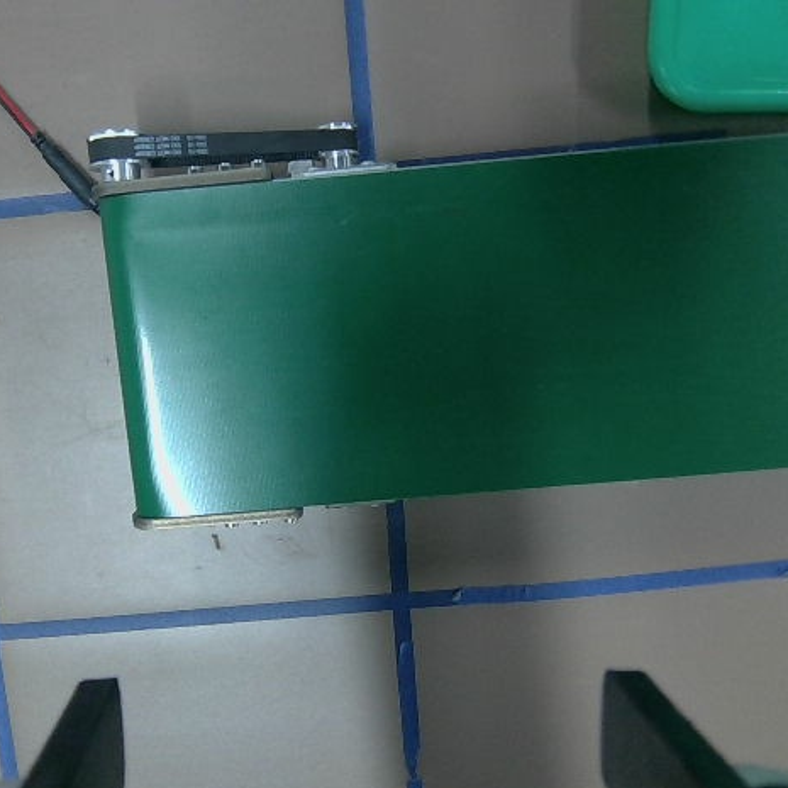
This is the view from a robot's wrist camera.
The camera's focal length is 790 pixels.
Which way is the black connector at (73, 173), left or right of the gripper jaws?
A: left
B: right
A
Report the distance the black connector at (73, 173) lies ahead of the fingertips along the gripper's heading.
A: 0.270 m
B: 0.687 m
C: 0.430 m
D: 1.097 m
A
